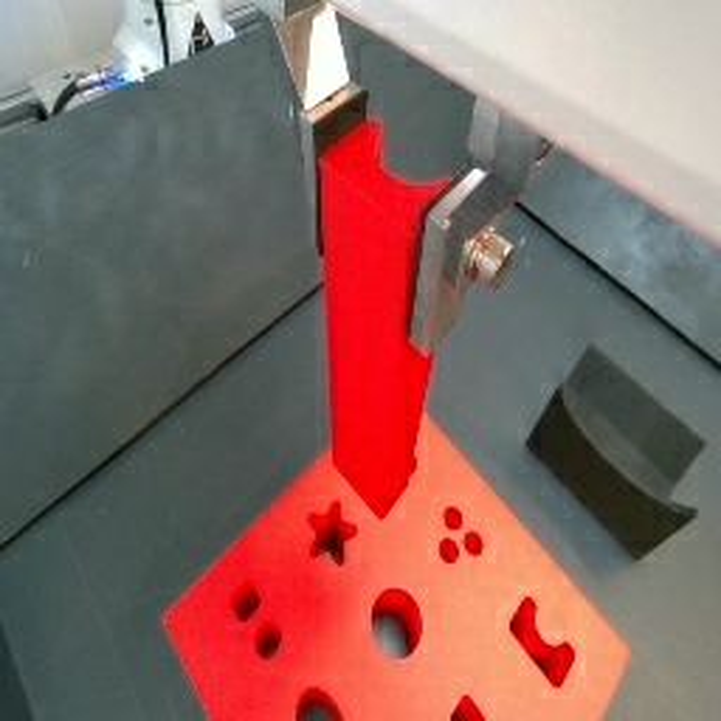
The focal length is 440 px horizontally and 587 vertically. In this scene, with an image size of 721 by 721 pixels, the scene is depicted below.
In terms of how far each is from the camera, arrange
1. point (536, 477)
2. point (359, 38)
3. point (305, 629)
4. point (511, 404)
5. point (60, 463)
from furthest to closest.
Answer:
point (359, 38)
point (511, 404)
point (536, 477)
point (60, 463)
point (305, 629)

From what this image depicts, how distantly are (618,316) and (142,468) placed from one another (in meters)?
0.530

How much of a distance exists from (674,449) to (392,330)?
15.90 inches

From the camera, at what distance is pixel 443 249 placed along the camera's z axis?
112 millimetres

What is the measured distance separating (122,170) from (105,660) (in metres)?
0.297

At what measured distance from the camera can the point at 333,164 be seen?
0.421 ft

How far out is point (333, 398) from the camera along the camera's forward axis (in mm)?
198

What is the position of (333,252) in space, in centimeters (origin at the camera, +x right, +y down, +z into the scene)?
(-0.6, -2.7, 14.4)

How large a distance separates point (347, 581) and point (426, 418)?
4.83 inches

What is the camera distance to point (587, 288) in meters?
0.537

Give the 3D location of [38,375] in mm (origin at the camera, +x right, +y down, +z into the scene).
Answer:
(-256, 8, 356)

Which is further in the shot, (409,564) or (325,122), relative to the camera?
(409,564)

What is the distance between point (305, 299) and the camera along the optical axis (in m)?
0.495

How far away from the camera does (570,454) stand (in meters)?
0.388

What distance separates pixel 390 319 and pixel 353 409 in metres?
0.057

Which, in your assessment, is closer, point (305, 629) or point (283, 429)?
point (305, 629)

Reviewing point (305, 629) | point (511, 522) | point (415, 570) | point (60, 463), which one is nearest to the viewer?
point (305, 629)

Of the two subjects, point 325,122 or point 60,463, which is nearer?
point 325,122

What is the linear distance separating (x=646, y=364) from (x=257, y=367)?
1.397ft

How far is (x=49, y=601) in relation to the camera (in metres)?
0.335

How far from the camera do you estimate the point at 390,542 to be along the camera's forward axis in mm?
324

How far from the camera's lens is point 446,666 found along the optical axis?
28.9 centimetres

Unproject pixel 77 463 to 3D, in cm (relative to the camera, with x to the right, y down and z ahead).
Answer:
(-23.4, 6.4, 37.2)
